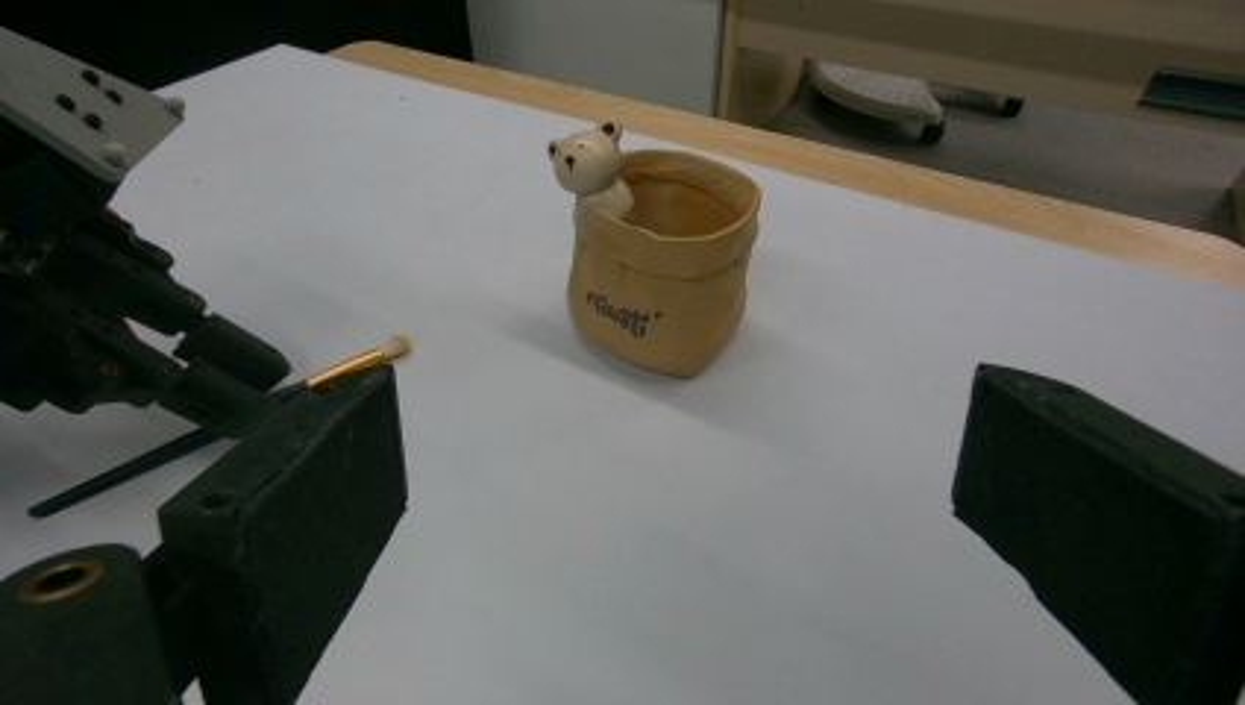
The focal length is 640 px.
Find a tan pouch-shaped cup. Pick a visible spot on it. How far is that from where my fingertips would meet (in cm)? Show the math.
Where the fingertips would meet: at (671, 388), depth ≈ 11.2 cm
Tan pouch-shaped cup: at (668, 265), depth ≈ 24.8 cm
Ahead = object depth - fingertip depth = 24.8 - 11.2 = 13.6 cm
Right of the fingertips ≈ 0.9 cm
Down from the fingertips ≈ -4.0 cm
Distance = sqrt(ahead^2 + right^2 + down^2) = sqrt(13.6^2 + 0.9^2 + (-4.0)^2) = 14.2 cm
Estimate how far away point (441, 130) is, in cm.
48.7
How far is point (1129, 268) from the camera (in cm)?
35.0
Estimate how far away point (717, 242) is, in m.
0.244
